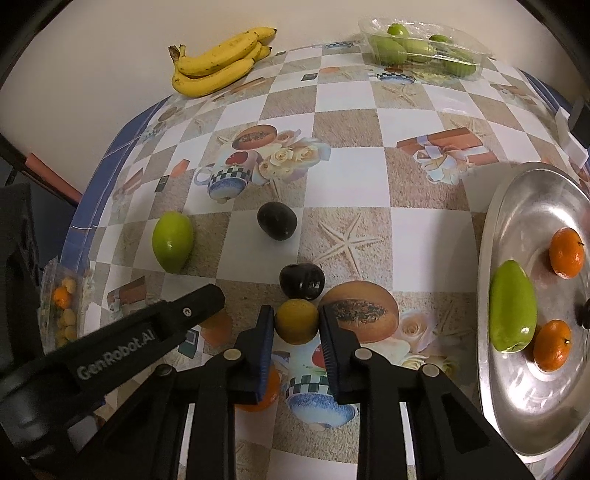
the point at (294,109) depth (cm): 22.1
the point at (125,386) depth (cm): 16.9
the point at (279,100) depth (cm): 23.6
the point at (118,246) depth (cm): 24.5
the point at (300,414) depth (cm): 12.3
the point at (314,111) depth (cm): 21.1
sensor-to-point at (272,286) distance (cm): 16.1
